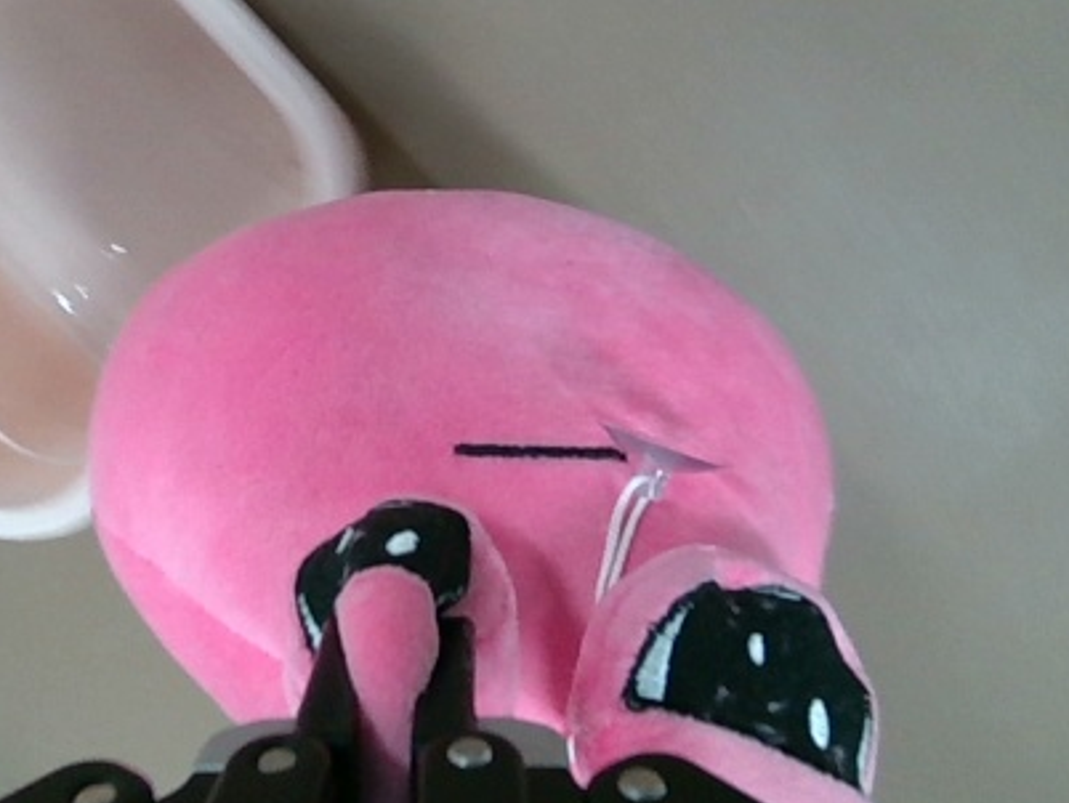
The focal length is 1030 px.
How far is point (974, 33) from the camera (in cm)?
46.2
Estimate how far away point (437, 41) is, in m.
0.495
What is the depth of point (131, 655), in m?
0.577
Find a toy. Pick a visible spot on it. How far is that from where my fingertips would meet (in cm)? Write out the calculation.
Where the fingertips would meet: at (399, 673), depth ≈ 16.4 cm
Toy: at (397, 408), depth ≈ 20.5 cm
Forward = object depth − fingertip depth = 20.5 − 16.4 = 4.1 cm
Right of the fingertips ≈ -0.3 cm
Down from the fingertips ≈ -3.8 cm
Straight-line distance = √(forward² + right² + down²) = √(4.1² + (-0.3)² + (-3.8)²) = 5.6 cm
